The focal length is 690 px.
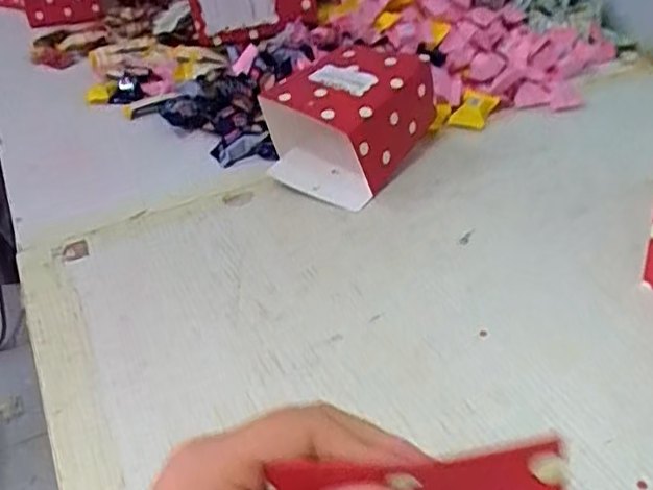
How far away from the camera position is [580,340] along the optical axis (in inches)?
17.01

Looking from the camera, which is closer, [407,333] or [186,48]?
[407,333]

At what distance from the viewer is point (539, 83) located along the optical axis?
715mm

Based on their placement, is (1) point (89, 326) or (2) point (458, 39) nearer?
(1) point (89, 326)

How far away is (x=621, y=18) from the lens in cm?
79.5

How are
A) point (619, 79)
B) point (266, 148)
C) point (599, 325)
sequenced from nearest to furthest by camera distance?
point (599, 325), point (266, 148), point (619, 79)

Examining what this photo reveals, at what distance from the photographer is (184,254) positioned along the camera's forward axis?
1.752 feet

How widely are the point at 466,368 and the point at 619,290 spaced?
0.434ft

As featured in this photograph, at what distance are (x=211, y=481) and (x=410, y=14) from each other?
2.137ft

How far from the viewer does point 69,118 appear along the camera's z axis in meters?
0.82

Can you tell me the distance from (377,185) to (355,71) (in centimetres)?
10.0

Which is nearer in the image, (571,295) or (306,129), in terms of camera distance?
(571,295)

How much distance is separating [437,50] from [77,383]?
0.52m

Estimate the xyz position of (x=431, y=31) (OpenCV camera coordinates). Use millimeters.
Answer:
(115, -233, 757)

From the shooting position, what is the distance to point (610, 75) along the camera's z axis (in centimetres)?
73.9

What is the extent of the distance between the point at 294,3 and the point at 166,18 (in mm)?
221

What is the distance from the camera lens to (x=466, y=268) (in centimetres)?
49.3

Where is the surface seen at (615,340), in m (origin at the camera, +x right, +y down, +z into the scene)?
(0.180, 0.059, 0.432)

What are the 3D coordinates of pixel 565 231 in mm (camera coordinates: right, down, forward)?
(181, -10, 524)

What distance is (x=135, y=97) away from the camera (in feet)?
2.70

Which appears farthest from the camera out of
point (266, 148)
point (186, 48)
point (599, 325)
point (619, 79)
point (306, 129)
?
point (186, 48)

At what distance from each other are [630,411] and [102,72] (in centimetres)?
75.9

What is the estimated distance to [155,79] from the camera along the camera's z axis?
81.5 cm
